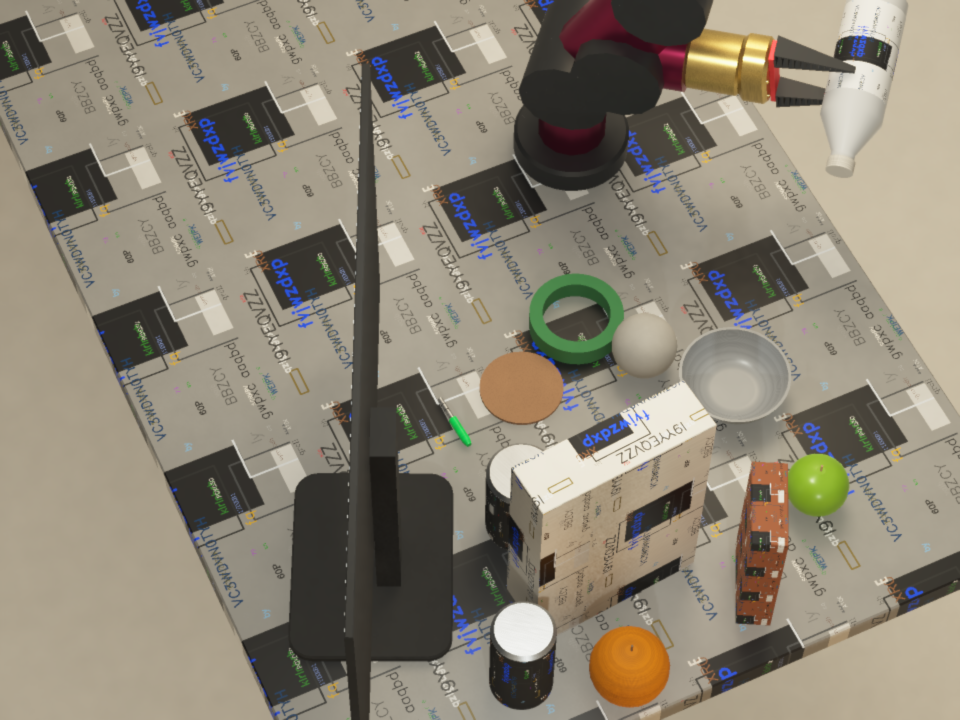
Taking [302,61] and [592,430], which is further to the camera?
[302,61]

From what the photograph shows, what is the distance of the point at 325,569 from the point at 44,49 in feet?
2.602

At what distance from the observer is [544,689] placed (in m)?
2.569

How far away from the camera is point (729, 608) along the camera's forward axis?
8.721ft

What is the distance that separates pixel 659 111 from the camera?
300.9 cm

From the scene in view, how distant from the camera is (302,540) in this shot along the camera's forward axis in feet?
8.814

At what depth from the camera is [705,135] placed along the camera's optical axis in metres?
2.990

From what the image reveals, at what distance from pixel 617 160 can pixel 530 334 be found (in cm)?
24.5

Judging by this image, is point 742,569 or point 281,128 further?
point 281,128

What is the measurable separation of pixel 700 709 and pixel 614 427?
94.6 cm

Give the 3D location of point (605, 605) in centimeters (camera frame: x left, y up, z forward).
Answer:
(-13.1, -25.5, 264.5)

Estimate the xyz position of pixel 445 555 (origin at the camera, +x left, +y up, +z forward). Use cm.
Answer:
(3.6, -20.6, 267.8)

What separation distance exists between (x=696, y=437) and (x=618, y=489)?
0.296 feet

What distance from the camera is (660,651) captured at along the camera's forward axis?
8.398 feet

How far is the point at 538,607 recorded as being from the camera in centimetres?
252.1

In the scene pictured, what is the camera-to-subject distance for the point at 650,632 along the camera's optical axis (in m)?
2.580

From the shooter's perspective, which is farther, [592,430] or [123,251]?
[123,251]

